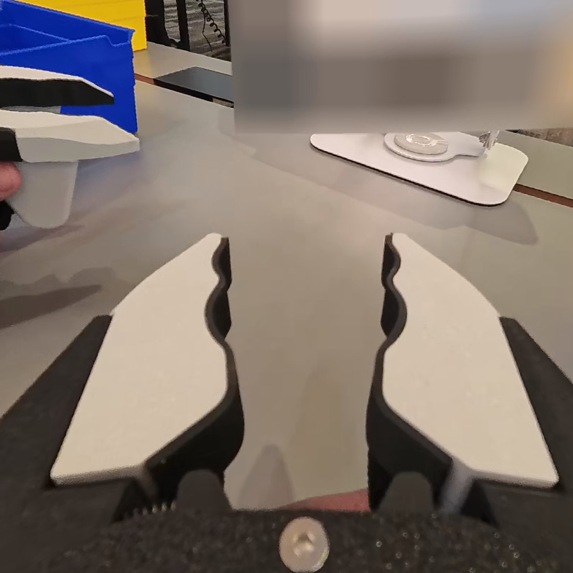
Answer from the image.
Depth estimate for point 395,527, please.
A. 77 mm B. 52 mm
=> B. 52 mm
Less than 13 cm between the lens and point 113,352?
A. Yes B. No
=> A. Yes
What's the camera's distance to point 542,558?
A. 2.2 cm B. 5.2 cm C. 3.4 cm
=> B. 5.2 cm
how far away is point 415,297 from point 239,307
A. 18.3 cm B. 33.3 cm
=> A. 18.3 cm
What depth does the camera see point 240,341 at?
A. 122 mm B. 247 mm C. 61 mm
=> B. 247 mm
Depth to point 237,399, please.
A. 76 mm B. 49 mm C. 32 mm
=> A. 76 mm
